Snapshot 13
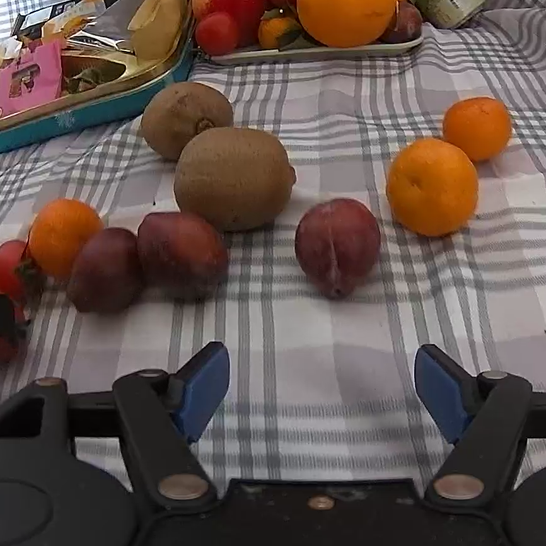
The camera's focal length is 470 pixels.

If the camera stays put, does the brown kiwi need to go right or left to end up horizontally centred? Right.
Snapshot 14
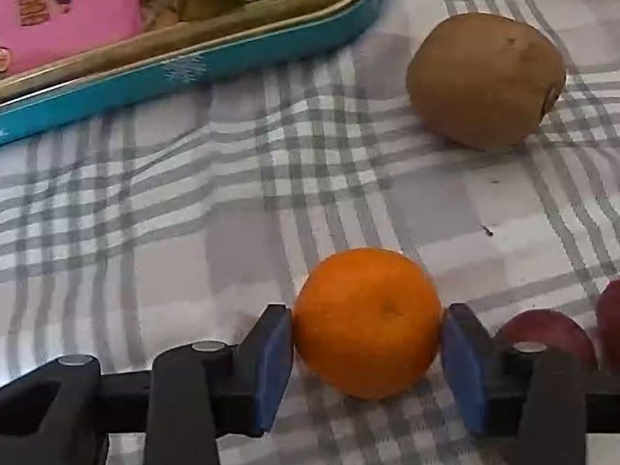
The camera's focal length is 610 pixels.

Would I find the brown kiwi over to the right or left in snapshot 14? Right.
